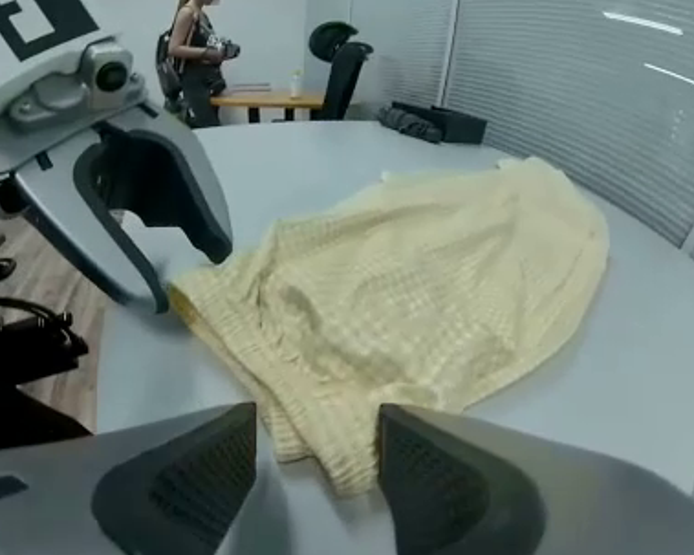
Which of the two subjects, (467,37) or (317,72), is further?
(317,72)

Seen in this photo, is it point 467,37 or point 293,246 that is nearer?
point 293,246

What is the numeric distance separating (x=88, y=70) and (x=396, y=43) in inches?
68.00

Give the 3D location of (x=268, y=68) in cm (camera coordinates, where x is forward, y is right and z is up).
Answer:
(241.7, -79.7, 221.5)

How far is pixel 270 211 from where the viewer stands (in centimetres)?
29.0

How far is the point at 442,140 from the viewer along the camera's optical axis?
73.2cm

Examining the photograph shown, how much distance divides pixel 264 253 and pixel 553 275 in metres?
0.255

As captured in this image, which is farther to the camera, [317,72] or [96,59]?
[317,72]

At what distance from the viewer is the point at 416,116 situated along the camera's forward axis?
74.9 cm

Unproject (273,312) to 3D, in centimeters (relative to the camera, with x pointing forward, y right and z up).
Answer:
(16.0, -4.3, -2.1)

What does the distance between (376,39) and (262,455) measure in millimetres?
2023

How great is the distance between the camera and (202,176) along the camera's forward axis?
0.149 m

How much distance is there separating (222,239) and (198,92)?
185.3 cm

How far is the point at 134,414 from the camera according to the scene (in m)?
0.112

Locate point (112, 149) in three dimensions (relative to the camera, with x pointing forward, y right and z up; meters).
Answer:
(0.119, -0.135, 0.074)

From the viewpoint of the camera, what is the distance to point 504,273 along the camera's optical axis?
220 mm

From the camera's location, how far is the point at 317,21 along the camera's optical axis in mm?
1977

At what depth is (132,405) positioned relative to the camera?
0.379 feet

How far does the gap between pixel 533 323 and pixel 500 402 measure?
0.070 meters

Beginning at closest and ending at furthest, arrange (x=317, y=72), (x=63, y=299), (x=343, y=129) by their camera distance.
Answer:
(x=343, y=129) → (x=63, y=299) → (x=317, y=72)

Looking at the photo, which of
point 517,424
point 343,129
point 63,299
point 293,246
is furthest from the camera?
point 63,299

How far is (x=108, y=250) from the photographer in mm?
97
